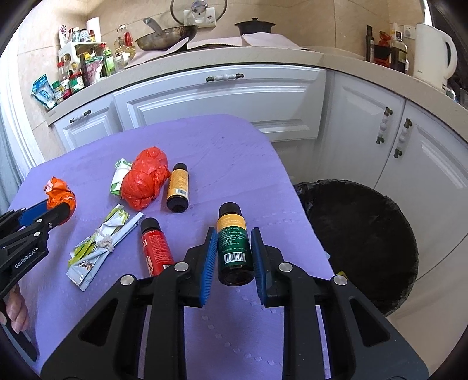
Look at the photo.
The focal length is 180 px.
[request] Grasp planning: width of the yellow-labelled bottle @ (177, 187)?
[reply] About 2.2 centimeters
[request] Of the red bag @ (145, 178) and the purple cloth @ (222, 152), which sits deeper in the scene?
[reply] The purple cloth
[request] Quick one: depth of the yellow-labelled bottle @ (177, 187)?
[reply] About 18.2 centimeters
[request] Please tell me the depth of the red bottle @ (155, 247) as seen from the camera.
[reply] About 13.0 centimeters
